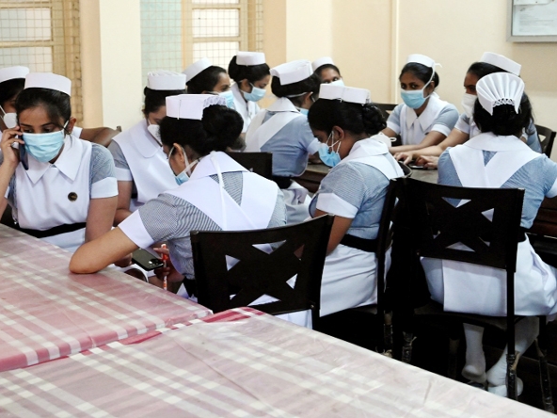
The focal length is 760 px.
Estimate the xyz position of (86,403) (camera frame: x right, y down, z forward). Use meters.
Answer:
(-0.31, 0.31, 1.22)

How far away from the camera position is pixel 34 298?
1766 mm

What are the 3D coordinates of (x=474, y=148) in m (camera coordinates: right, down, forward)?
(0.65, -0.20, 2.55)

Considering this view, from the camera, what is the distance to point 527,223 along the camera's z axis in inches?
97.4

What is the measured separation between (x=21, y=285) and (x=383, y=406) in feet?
3.42

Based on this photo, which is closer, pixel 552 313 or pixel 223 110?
pixel 223 110

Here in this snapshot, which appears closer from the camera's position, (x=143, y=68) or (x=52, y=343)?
(x=52, y=343)

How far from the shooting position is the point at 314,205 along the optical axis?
2530mm

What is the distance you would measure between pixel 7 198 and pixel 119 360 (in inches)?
51.6

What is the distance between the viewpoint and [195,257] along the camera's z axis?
1.81 meters

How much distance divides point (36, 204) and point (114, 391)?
4.48 ft

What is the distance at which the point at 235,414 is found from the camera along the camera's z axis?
46.4 inches

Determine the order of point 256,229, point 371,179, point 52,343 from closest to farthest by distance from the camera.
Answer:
point 52,343, point 256,229, point 371,179

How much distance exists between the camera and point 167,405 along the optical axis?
121cm

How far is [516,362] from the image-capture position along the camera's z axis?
2331 millimetres

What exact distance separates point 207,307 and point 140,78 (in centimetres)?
341

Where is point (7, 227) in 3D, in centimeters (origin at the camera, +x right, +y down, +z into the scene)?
(-89, 6, 251)

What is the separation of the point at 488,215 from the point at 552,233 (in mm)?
344

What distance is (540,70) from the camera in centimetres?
504

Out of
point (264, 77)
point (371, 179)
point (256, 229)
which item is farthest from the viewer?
point (264, 77)

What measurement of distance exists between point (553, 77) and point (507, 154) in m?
2.78

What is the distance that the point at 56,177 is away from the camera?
2.49 m
